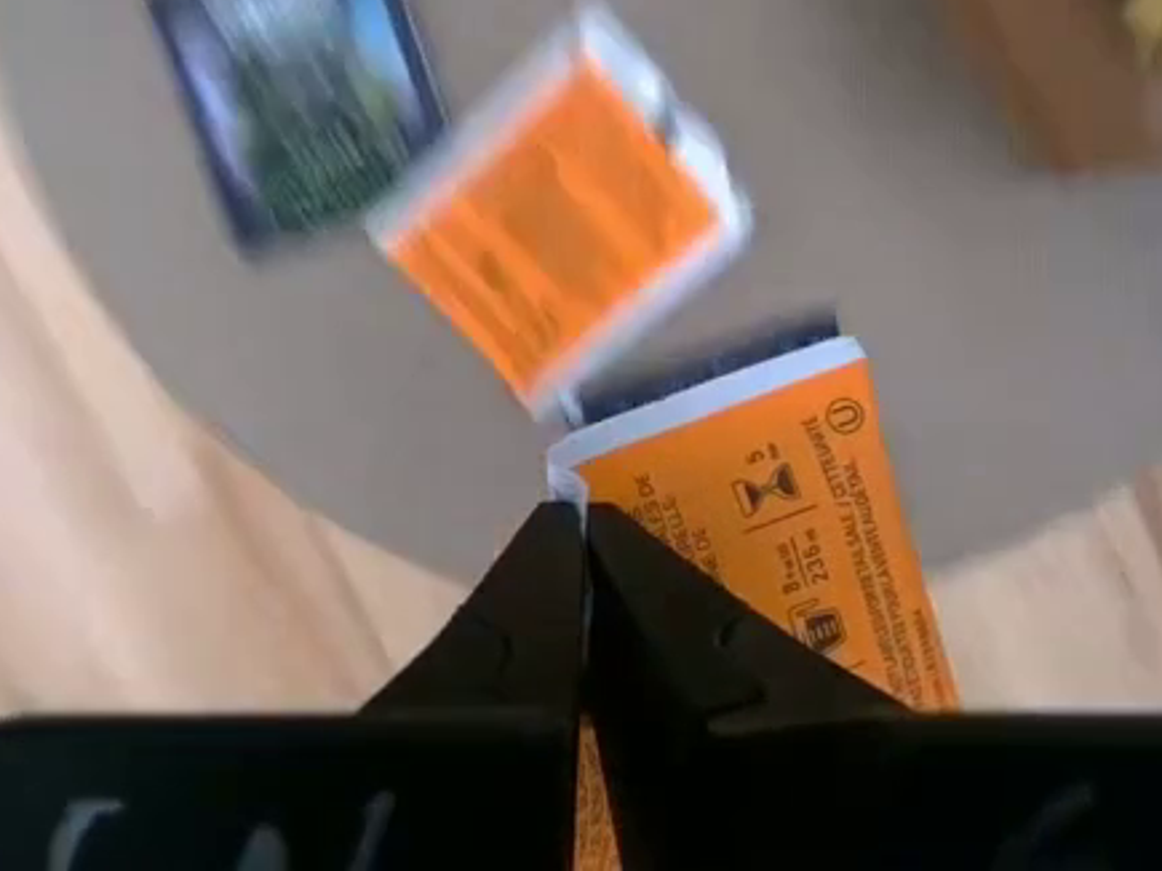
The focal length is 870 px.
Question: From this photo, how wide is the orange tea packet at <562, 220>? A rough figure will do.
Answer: Around 79 millimetres.

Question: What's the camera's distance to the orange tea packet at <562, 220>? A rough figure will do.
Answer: Around 221 millimetres.

